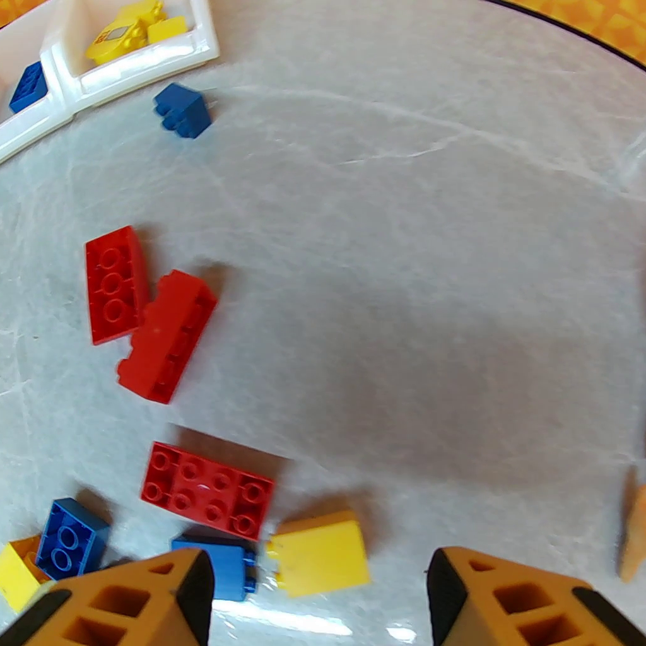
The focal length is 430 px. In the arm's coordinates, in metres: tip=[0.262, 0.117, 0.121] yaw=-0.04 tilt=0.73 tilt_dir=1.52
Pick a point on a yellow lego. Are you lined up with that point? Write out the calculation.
Yellow lego: at (318, 555)
Where the gripper would land, going straight down: (313, 502)
Offset right in the picture ≈ 0.002 m
Offset up in the picture ≈ -0.022 m
Picture right, in the arm's axes = (cos(yaw), sin(yaw)) = (cos(-0.04), sin(-0.04)) = (0.999, -0.040)
Picture up, in the arm's axes = (-sin(yaw), cos(yaw)) = (0.040, 0.999)
Move = offset right × picture right + offset up × picture up = 0.002 × (0.999, -0.040) + (-0.022) × (0.040, 0.999) = (0.001, -0.022) m
New position = tip + move = (0.262, 0.117) + (0.001, -0.022) = (0.263, 0.095) m
Distance to move = √(0.001² + (-0.022)²) = 0.022 m
Lined up (within 0.02 m)? 0.022 ≥ 0.02, so no
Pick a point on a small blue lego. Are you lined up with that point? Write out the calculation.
Small blue lego: at (74, 537)
Where the gripper would land, going straight down: (313, 502)
Offset right in the picture ≈ -0.135 m
Offset up in the picture ≈ -0.030 m
Picture right, in the arm's axes = (cos(yaw), sin(yaw)) = (cos(-0.04), sin(-0.04)) = (0.999, -0.040)
Picture up, in the arm's axes = (-sin(yaw), cos(yaw)) = (0.040, 0.999)
Move = offset right × picture right + offset up × picture up = -0.135 × (0.999, -0.040) + (-0.030) × (0.040, 0.999) = (-0.136, -0.025) m
New position = tip + move = (0.262, 0.117) + (-0.136, -0.025) = (0.126, 0.092) m
Distance to move = √((-0.136)² + (-0.025)²) = 0.138 m
Lined up (within 0.02 m)? 0.138 ≥ 0.02, so no
